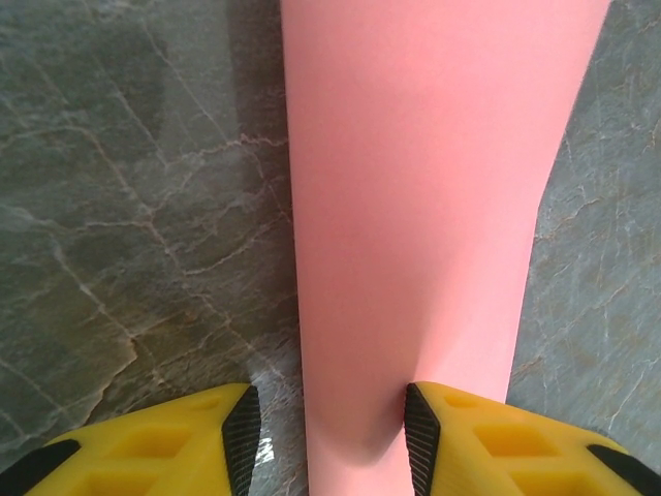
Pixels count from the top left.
Operator: How much distance separates the camera from pixel x=600, y=114? [inches] Just the number.
Robot: 5.1
Operator: Guess how far pixel x=591, y=40 is from the lens. [inches] Just the number.
Robot: 4.5
Operator: depth of pixel x=556, y=140
[inches] Just the number.
Robot: 4.8
Operator: Report the depth value at pixel x=28, y=267. [inches] Just the number.
Robot: 2.5
Operator: I'm wondering how far pixel x=556, y=140 is from pixel x=600, y=114. [inches] Just the number.
Robot: 0.9
Operator: Would you say pixel x=51, y=470 sits under 5in away from the camera?
Robot: yes
Operator: How far away does pixel x=25, y=283 sit from the point where this was shot? [inches] Just the number.
Robot: 2.5
Operator: how far away is pixel x=262, y=159 from the camera in this shot
[inches] Just the number.
Robot: 3.0
